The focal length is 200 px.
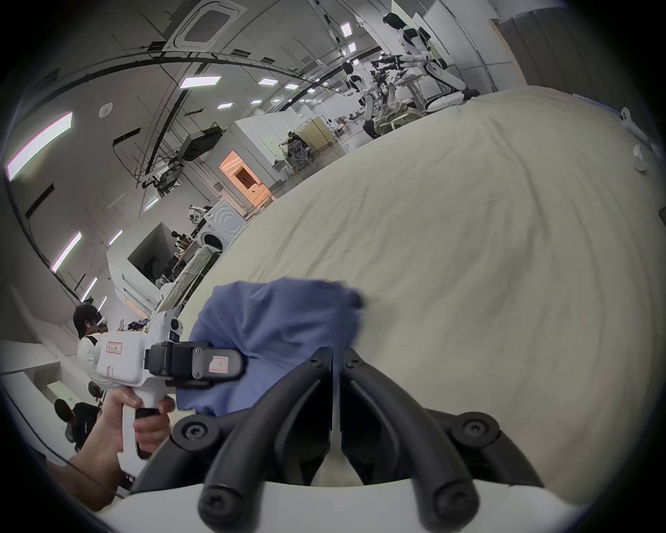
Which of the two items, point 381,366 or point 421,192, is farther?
point 421,192

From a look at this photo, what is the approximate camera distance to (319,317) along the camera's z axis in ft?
0.586

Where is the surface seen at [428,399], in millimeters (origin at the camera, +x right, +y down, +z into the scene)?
(63, 87, 101)

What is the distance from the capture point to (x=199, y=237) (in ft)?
8.267

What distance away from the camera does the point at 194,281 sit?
5.475 ft

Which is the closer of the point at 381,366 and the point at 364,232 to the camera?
the point at 381,366

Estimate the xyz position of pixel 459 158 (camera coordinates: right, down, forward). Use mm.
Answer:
(220, -189, 265)

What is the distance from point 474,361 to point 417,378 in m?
0.042

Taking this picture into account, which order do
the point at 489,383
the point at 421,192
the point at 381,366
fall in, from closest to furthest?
the point at 489,383, the point at 381,366, the point at 421,192

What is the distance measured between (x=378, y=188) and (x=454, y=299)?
28.5cm

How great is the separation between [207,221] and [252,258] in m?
2.404

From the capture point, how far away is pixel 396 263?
205 mm

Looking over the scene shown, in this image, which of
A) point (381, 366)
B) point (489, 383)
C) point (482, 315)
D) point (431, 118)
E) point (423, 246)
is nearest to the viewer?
point (489, 383)

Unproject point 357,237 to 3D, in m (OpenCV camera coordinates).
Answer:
(0.036, -0.042, 0.284)

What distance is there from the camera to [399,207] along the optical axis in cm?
27.2

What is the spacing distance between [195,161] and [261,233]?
8.218 metres

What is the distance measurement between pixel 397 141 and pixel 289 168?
22.256ft

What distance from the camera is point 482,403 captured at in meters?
0.077

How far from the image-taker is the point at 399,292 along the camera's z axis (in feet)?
0.583

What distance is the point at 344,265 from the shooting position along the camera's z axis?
0.258 metres

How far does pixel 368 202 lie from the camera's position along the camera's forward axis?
34.1cm

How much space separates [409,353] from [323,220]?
13.09 inches

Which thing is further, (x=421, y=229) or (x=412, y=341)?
(x=421, y=229)
